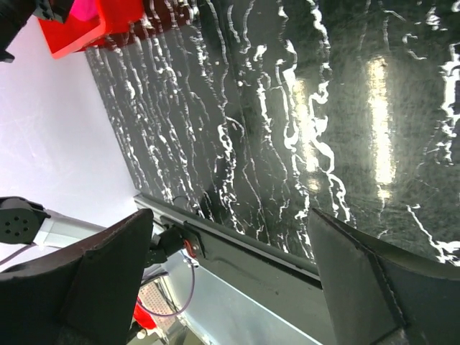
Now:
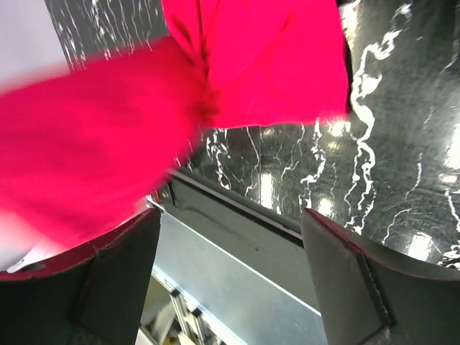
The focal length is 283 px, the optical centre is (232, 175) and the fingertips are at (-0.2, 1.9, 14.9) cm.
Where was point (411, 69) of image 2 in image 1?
[345, 107]
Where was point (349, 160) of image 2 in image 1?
[326, 191]
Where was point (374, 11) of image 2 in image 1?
[307, 70]
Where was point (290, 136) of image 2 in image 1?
[277, 177]
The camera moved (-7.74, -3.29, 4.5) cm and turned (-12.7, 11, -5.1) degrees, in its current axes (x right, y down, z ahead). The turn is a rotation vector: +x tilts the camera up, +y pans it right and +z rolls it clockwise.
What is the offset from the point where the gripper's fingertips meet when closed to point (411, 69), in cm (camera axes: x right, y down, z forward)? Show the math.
Same point in image 1: (345, 107)
Lens distortion: small
Without the rotation = (345, 107) rotated by (12.7, -11, 5.1) degrees = (300, 51)
Parallax in x = 300 − 411 = -111 px
Pixels from centre = 300 − 232 = 68 px
Depth = (focal length × move right − pixels from centre × move ahead) / parallax = (283 × (-7.74) − 68 × 4.5) / (-111) = (-2190.42 − 306) / (-111) = -2496.42 / (-111) = 22.5 cm
Right of the camera ≈ 14.4 cm
Down from the camera ≈ -8.6 cm
From the fingertips = (right, down, depth) − fingertips = (14.4, -8.6, 22.5) − (-0.2, 1.9, 14.9) = (14.6, -10.5, 7.6) cm
Between the fingers? no
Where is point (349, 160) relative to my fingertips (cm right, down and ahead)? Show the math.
Same point in image 1: (326, 191)
Lens distortion: small
Without the rotation = (326, 191) rotated by (12.7, -11, 5.1) degrees = (270, 134)
Parallax in x = 270 − 349 = -79 px
Pixels from centre = 270 − 232 = 38 px
Depth = (focal length × move right − pixels from centre × move ahead) / parallax = (283 × (-7.74) − 38 × 4.5) / (-79) = (-2190.42 − 171) / (-79) = -2361.42 / (-79) = 29.9 cm
Right of the camera = (x − centre x) × depth / focal length = (349 − 232) × 29.9 / 283 = 12.4 cm
Down from the camera = (y − centre y) × depth / focal length = (160 − 175) × 29.9 / 283 = -1.6 cm
From the fingertips = (right, down, depth) − fingertips = (12.4, -1.6, 29.9) − (-0.2, 1.9, 14.9) = (12.6, -3.5, 15.0) cm
Between the fingers? no
